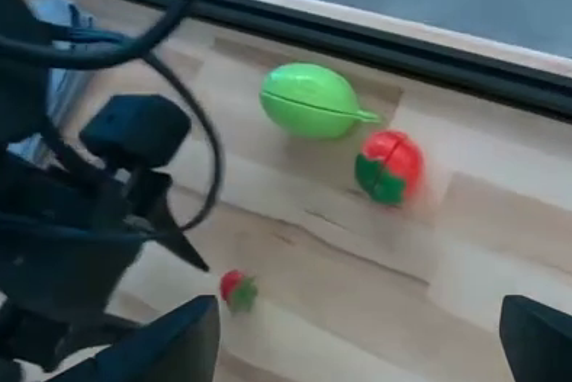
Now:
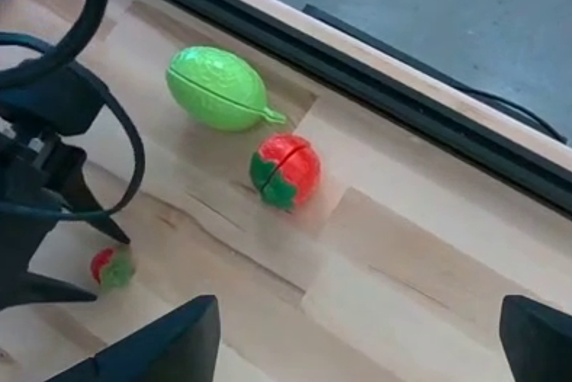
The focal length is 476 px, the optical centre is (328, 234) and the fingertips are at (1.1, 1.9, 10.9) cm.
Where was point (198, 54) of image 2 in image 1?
[286, 72]
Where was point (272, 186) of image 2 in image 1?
[381, 184]
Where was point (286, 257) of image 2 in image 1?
[405, 253]
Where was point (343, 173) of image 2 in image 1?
[445, 157]
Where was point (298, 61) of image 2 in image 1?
[377, 59]
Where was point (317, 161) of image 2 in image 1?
[419, 151]
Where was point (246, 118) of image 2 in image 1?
[341, 123]
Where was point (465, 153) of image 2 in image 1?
[566, 112]
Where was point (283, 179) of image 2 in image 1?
[391, 175]
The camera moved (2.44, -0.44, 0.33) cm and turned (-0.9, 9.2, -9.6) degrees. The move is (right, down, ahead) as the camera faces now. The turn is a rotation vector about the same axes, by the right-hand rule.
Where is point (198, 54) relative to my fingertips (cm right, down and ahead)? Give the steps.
Match in image 1: (286, 72)
Lens distortion: small
With the camera's turn undone = (286, 72) rotated by (0.9, -9.2, 9.6) degrees = (237, 48)
Shift in x = 237 − 198 = 39 px
Pixels from centre = 237 − 328 = -91 px
Depth = (focal length × move right − pixels from centre × move ahead) / shift = (476 × 2.44 − (-91) × 0.33) / 39 = (1161.44 − (-30.03)) / 39 = 1191.47 / 39 = 30.6 cm
Right of the camera = (x − centre x) × depth / focal length = (198 − 328) × 30.6 / 476 = -8.4 cm
Down from the camera = (y − centre y) × depth / focal length = (54 − 234) × 30.6 / 476 = -11.6 cm
Offset = (right, down, depth) − fingertips = (-8.4, -11.6, 30.6) − (1.1, 1.9, 10.9) = (-9.5, -13.5, 19.7) cm
Between the fingers? no
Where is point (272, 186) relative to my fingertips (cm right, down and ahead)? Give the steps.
Match in image 1: (381, 184)
Lens distortion: small
With the camera's turn undone = (381, 184) rotated by (0.9, -9.2, 9.6) degrees = (313, 180)
Shift in x = 313 − 272 = 41 px
Pixels from centre = 313 − 328 = -15 px
Depth = (focal length × move right − pixels from centre × move ahead) / shift = (476 × 2.44 − (-15) × 0.33) / 41 = (1161.44 − (-4.95)) / 41 = 1166.39 / 41 = 28.4 cm
Right of the camera = (x − centre x) × depth / focal length = (272 − 328) × 28.4 / 476 = -3.3 cm
Down from the camera = (y − centre y) × depth / focal length = (186 − 234) × 28.4 / 476 = -2.9 cm
Offset = (right, down, depth) − fingertips = (-3.3, -2.9, 28.4) − (1.1, 1.9, 10.9) = (-4.4, -4.8, 17.5) cm
Between the fingers? no
